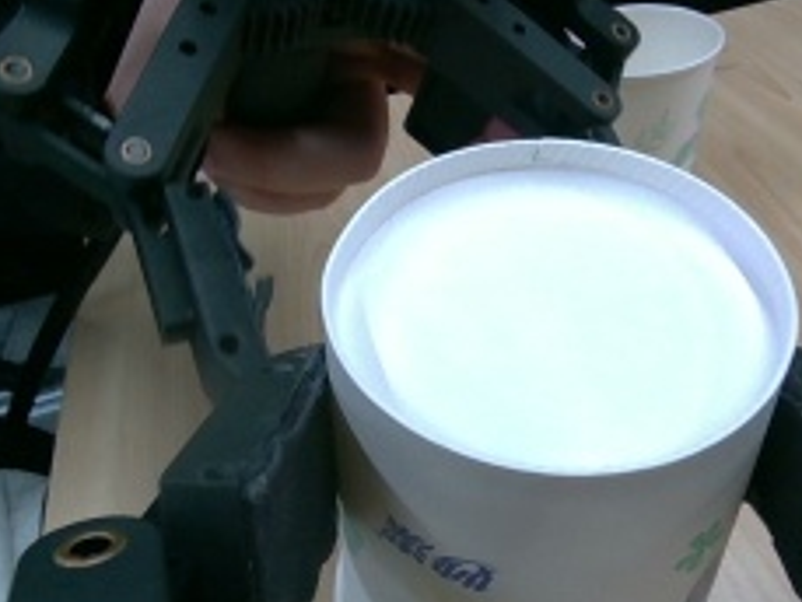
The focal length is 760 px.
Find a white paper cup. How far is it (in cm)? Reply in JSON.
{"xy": [562, 306], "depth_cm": 8.8}
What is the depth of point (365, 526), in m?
0.090
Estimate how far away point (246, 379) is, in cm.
8.9
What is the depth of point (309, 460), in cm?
8.2
